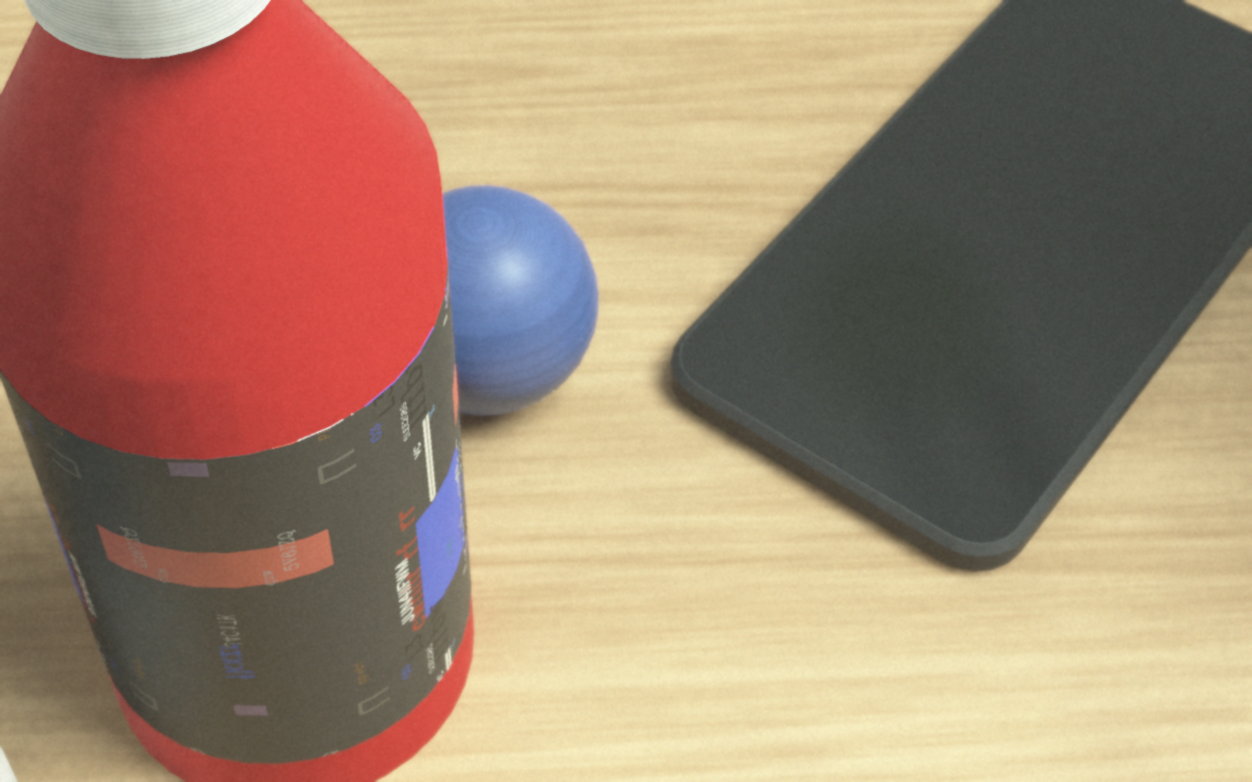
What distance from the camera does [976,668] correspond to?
1.163 feet

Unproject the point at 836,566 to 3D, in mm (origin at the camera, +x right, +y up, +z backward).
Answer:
(38, -32, -367)

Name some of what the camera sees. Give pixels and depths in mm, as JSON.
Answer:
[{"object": "ball", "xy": [514, 297], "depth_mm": 355}]

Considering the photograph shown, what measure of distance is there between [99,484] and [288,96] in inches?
2.46

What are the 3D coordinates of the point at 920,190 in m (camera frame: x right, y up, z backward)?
(0.061, 0.041, -0.414)

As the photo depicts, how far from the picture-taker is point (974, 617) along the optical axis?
0.361 m

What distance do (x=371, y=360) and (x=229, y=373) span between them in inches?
0.80

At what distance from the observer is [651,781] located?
34.0 centimetres

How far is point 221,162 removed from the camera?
0.773 feet

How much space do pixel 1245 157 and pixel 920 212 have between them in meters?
0.072

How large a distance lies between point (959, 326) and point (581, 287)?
7.8 centimetres

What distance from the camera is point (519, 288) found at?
1.167 feet

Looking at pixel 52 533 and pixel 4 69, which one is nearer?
pixel 52 533

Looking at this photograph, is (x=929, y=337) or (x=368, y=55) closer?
(x=929, y=337)

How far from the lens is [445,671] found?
33.4 cm

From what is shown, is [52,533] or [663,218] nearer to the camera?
[52,533]

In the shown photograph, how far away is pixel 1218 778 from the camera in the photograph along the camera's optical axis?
342 millimetres

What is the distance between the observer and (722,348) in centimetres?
38.7
